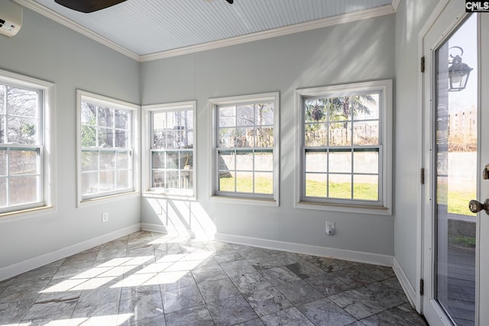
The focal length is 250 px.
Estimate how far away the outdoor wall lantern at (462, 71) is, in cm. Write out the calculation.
Opposite edges: (459, 46), (457, 91)
Physical size ≈ 26.9 cm
Size in the image = √((459 − 457)² + (91 − 46)²) = 45 px
Depth = focal length × physical size / size in the image = 250 × 26.9 / 45 = 149.4 cm
